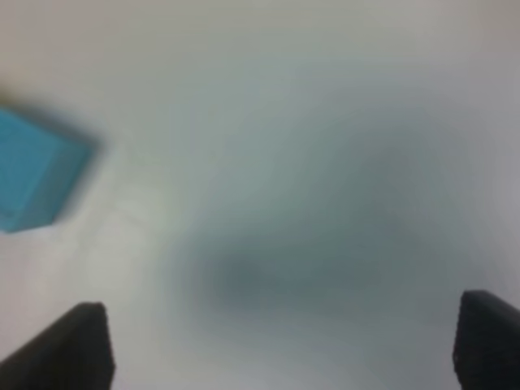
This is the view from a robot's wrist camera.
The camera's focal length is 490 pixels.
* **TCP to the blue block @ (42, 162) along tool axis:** 9 centimeters
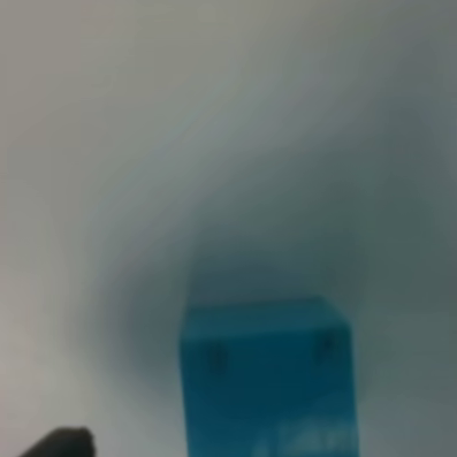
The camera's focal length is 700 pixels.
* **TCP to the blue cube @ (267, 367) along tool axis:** 4 centimeters
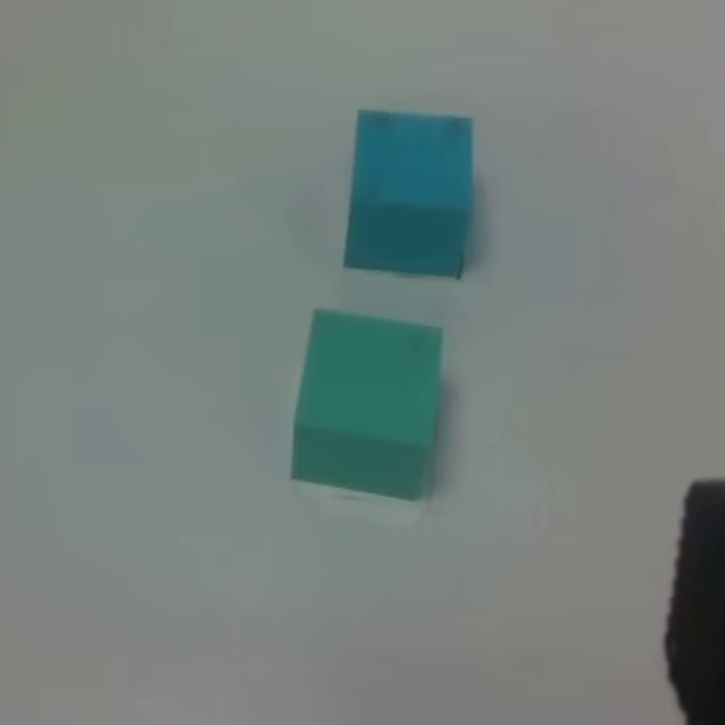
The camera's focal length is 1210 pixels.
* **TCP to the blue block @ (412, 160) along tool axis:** 29 centimeters
